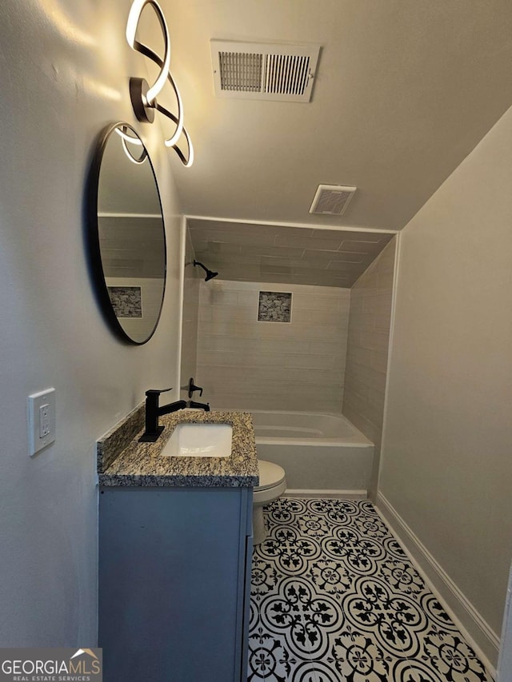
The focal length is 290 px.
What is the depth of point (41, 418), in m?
0.603
